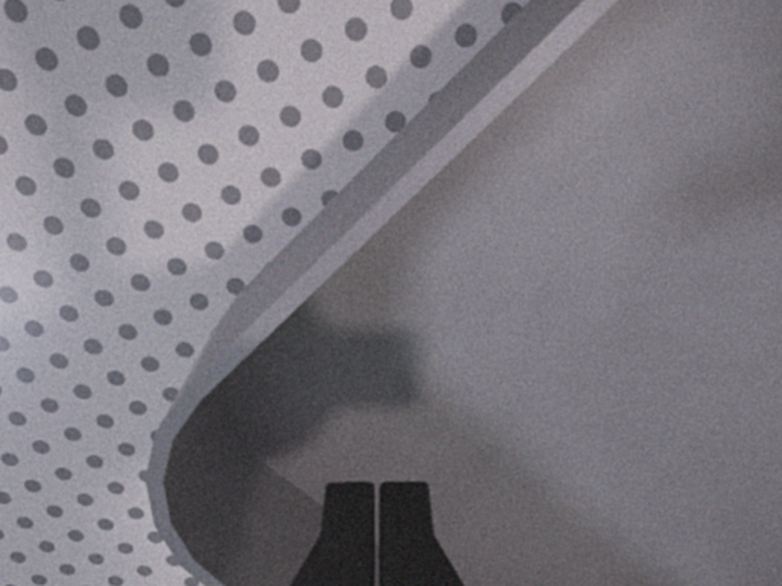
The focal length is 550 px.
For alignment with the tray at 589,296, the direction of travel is right.
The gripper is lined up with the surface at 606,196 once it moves 5.7 centimetres right and 4.0 centimetres up.
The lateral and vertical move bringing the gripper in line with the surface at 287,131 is 2.1 centimetres left and 5.5 centimetres up.
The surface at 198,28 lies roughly 10.6 centimetres from the fingertips.
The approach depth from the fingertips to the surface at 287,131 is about 6.0 centimetres.
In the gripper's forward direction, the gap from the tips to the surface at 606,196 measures 5.7 centimetres.
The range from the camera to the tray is 14.7 centimetres.
